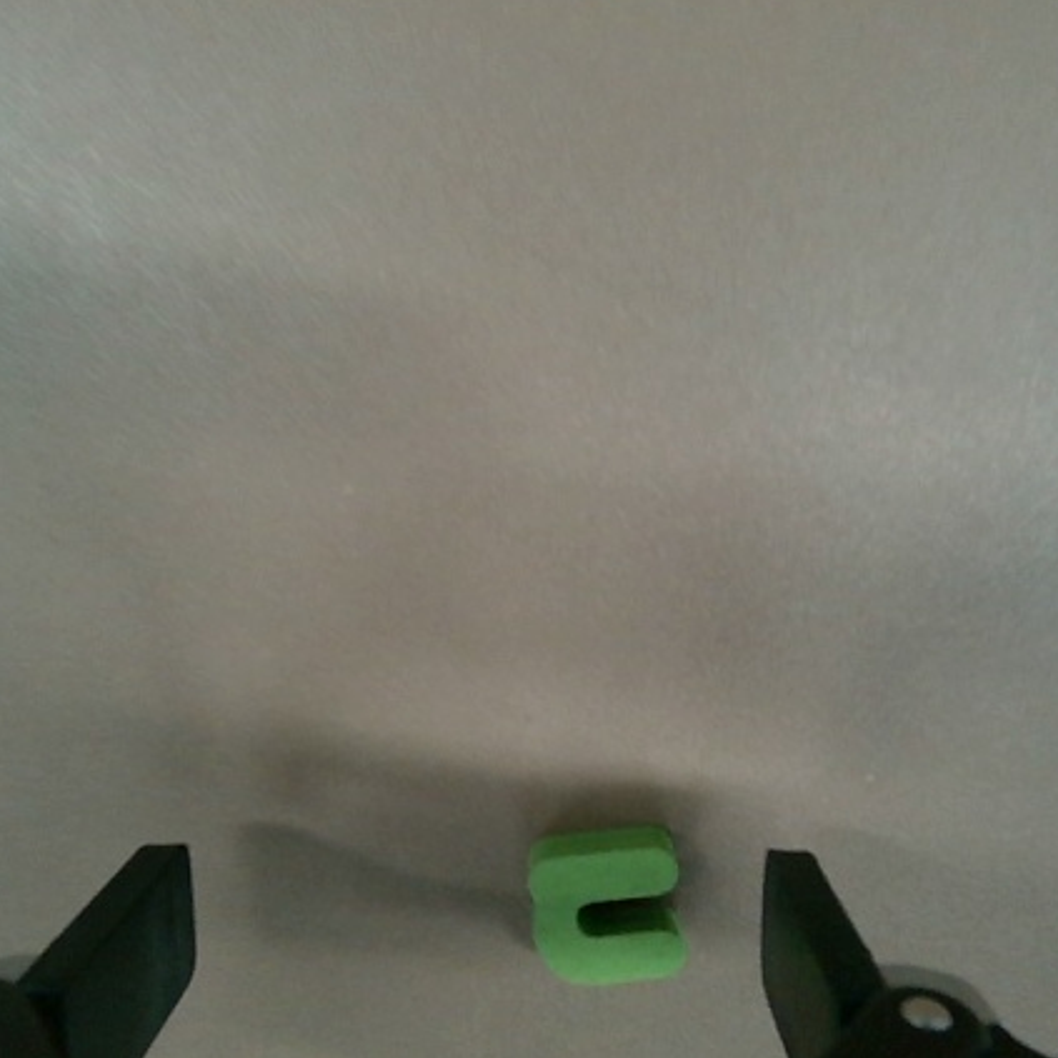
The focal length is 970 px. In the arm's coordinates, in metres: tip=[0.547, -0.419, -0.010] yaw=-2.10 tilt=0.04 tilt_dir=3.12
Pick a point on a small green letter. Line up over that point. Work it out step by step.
Small green letter: pixel (609, 906)
Where the gripper would land: (477, 905)
Error right in the picture ~ 0.023 m
Error up in the picture ~ 0.001 m
Picture right, in the arm's axes = (cos(yaw), sin(yaw)) = (cos(-2.10), sin(-2.10)) = (-0.505, -0.863)
Picture up, in the arm's axes = (-sin(yaw), cos(yaw)) = (0.863, -0.505)
Move = error right * picture right + error up * picture up = 0.023 * (-0.505, -0.863) + 0.001 * (0.863, -0.505) = (-0.011, -0.020) m
Goal = tip + move = (0.547, -0.419) + (-0.011, -0.020) = (0.536, -0.439) m
Length of the move = sqrt((-0.011)**2 + (-0.020)**2) = 0.023 m
Lined up before the move (within 0.02 m)? 0.023 >= 0.02, so no
